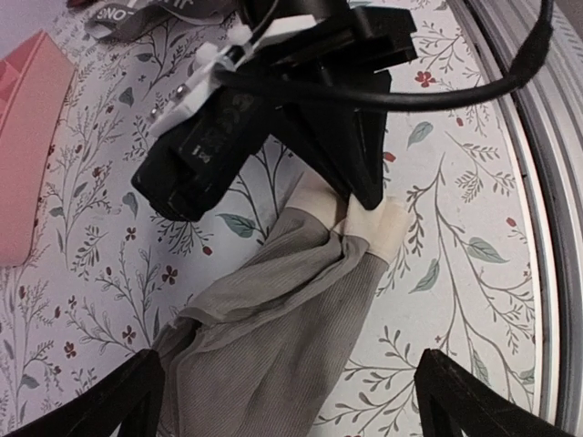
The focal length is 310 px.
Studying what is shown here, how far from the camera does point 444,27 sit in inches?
9.65

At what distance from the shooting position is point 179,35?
307 millimetres

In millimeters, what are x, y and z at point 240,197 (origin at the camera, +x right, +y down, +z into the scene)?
(-35, -13, 228)

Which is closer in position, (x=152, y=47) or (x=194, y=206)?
(x=194, y=206)

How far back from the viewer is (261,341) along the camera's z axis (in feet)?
0.591

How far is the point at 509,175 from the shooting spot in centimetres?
19.4

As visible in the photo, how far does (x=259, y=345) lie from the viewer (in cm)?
18.0

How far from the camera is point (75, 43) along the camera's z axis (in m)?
0.372

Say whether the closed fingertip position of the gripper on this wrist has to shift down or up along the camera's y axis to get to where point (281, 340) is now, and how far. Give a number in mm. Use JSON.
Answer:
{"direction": "down", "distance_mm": 27}

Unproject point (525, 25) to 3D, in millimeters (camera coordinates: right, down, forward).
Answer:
(261, -209, 229)

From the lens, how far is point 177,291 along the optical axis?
21.6cm

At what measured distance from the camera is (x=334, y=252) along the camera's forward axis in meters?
0.176

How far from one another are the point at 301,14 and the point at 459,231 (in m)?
0.167

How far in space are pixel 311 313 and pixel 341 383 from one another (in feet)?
0.171

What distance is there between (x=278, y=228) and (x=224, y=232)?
0.049 metres

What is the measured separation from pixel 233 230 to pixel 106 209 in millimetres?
132

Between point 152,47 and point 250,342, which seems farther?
point 152,47

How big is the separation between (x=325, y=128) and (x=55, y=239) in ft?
0.946

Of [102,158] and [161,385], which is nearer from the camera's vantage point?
[161,385]

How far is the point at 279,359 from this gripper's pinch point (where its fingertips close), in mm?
96

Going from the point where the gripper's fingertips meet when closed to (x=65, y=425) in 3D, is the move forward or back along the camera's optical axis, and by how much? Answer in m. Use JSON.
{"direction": "back", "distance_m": 0.047}

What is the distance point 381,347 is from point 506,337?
0.090 m

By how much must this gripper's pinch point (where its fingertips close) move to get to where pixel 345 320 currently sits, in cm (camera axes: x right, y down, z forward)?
(3.4, 1.3, 8.4)

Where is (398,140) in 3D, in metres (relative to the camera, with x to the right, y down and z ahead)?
(0.082, -0.055, 0.219)

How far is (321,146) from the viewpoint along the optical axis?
160 millimetres

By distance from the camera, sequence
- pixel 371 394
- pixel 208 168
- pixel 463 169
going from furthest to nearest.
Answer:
pixel 463 169 → pixel 371 394 → pixel 208 168

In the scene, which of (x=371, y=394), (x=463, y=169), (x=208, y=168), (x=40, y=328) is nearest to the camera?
(x=208, y=168)
